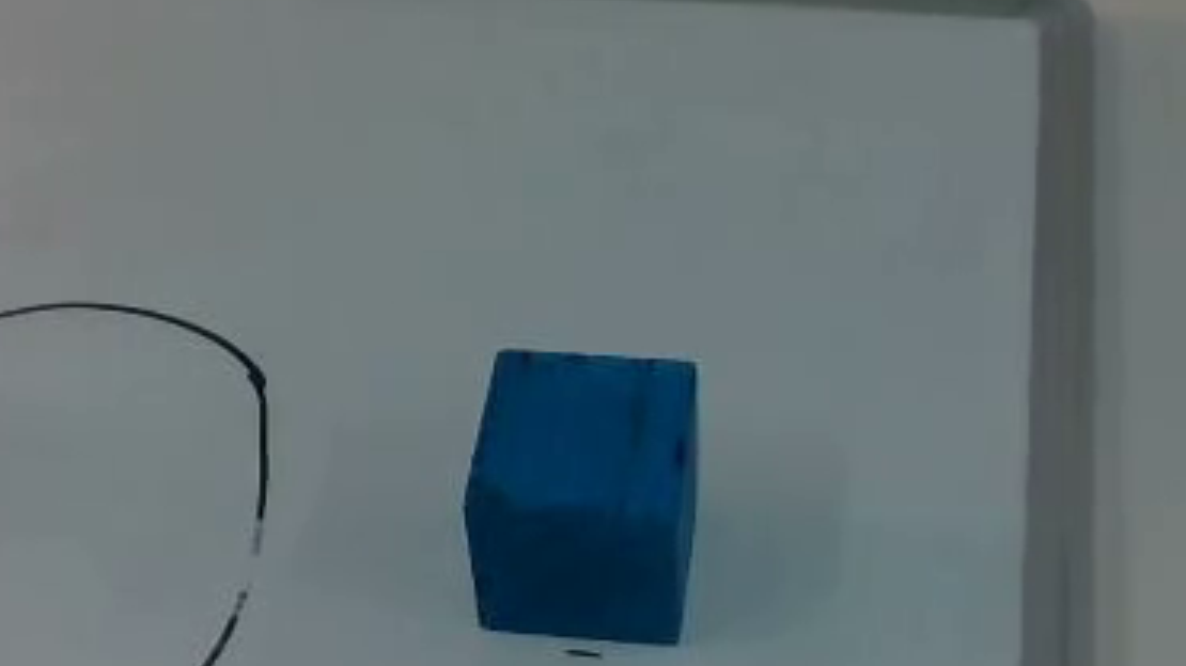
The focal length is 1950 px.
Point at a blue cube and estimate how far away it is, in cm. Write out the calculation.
Position in the image: (584, 449)
Edges: (572, 638), (588, 357)
Apparent span = √((588 − 572)² + (638 − 357)²) = 281 px
Real span ≈ 6.7 cm
Distance from the camera = focal length × real span / apparent span = 1950 × 6.7 / 281 = 46.5 cm
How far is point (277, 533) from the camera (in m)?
0.50
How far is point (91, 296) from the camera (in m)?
0.56
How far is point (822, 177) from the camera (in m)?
0.58
